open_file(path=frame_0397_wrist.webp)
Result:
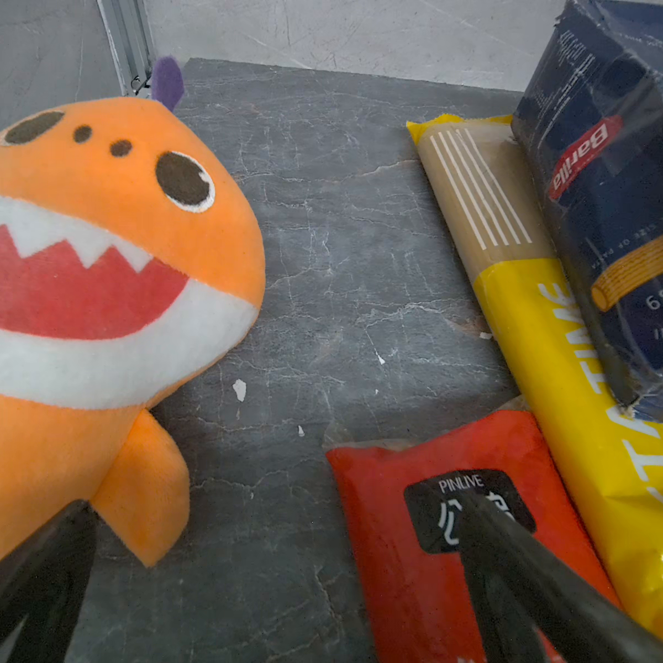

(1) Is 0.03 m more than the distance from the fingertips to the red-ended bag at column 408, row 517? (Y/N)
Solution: N
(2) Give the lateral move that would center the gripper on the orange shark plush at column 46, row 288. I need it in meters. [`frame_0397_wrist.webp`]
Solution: 0.064 to the left
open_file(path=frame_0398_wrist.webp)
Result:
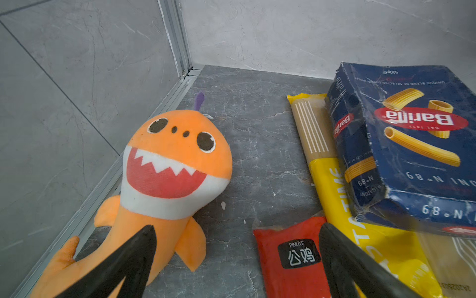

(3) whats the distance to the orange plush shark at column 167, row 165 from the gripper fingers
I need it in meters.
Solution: 0.095
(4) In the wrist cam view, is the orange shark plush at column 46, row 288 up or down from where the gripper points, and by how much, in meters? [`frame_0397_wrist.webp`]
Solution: 0.047 up
